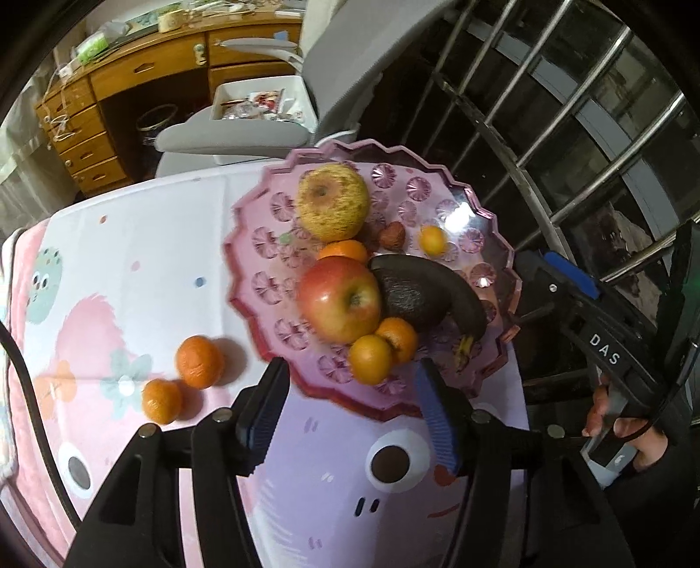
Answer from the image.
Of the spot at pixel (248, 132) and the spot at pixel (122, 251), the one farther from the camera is the spot at pixel (248, 132).
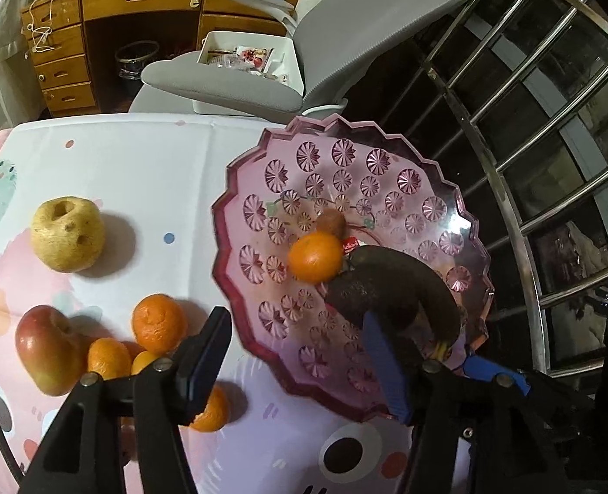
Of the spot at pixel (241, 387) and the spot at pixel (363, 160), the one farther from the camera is the spot at pixel (363, 160).
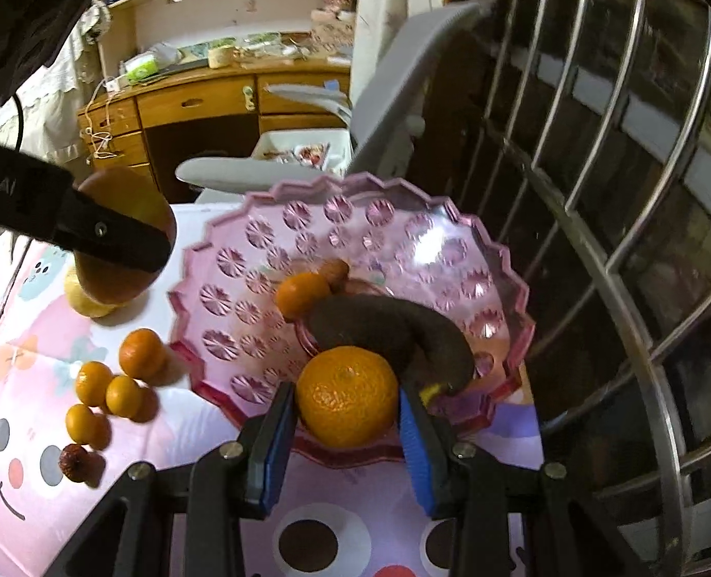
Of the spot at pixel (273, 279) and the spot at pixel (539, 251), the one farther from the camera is the spot at pixel (539, 251).
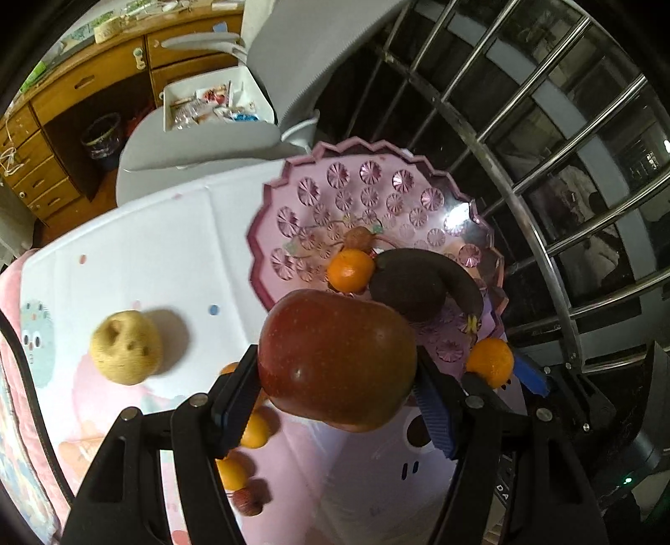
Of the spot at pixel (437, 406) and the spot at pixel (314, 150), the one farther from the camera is the spot at pixel (314, 150).
